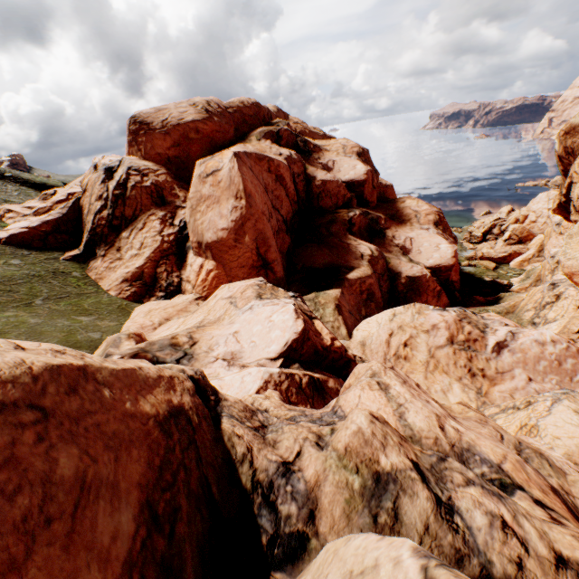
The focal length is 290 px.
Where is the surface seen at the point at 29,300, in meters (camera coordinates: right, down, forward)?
(-21.60, 0.94, 24.05)

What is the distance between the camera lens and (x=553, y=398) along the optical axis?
1109 cm

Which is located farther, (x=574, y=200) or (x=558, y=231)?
(x=558, y=231)

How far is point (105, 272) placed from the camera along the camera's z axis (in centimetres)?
3017

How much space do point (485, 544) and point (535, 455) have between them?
9.79 ft

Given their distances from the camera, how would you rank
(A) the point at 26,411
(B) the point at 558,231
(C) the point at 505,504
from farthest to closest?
(B) the point at 558,231 → (C) the point at 505,504 → (A) the point at 26,411

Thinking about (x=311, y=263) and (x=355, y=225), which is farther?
(x=355, y=225)

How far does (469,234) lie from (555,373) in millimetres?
52712

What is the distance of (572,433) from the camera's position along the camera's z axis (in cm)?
967

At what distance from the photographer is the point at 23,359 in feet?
6.41

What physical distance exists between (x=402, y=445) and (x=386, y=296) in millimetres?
29832

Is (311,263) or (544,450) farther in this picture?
(311,263)

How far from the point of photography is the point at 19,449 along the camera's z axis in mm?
1573

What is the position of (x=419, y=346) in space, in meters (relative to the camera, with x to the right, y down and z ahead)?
(7.75, 3.43, 17.28)

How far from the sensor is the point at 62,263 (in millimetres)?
30781

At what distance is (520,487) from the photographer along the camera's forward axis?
10.9ft

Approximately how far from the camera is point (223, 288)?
21.2 meters

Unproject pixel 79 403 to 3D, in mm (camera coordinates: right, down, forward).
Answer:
(-1507, 820, 2074)

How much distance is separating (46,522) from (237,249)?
2373 cm

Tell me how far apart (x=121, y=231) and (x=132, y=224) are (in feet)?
5.19

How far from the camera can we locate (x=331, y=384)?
1323 cm

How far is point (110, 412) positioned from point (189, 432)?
0.86m

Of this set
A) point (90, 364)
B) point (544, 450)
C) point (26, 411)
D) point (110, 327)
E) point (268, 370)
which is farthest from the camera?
point (110, 327)
